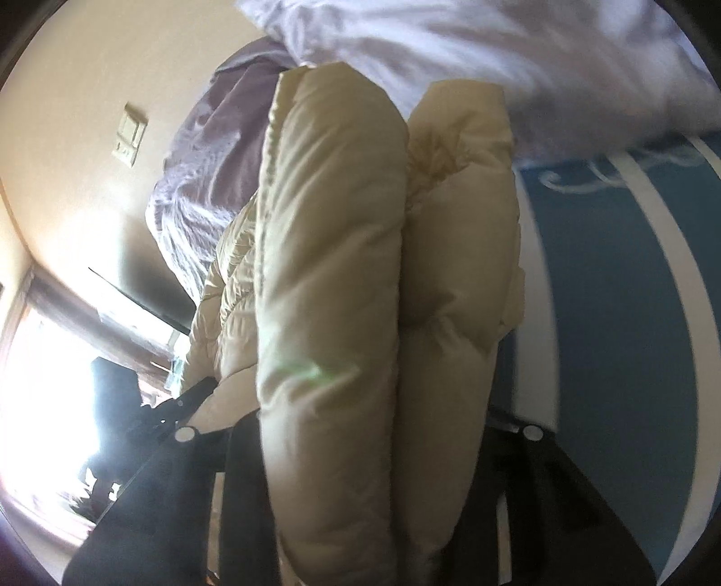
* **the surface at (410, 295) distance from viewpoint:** 6.9 cm.
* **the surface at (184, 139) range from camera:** 31.7 cm.
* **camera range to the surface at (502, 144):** 7.3 cm.
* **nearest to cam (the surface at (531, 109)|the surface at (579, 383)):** The surface at (579, 383).
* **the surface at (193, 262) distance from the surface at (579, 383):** 56.9 cm.
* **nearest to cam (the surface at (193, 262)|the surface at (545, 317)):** The surface at (545, 317).
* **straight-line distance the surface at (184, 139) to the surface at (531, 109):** 45.2 cm.
